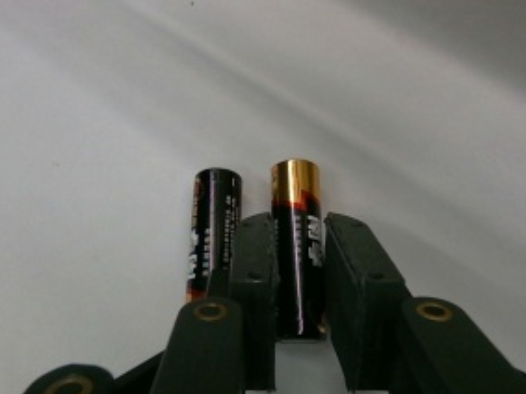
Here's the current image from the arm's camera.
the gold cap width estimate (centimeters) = 1
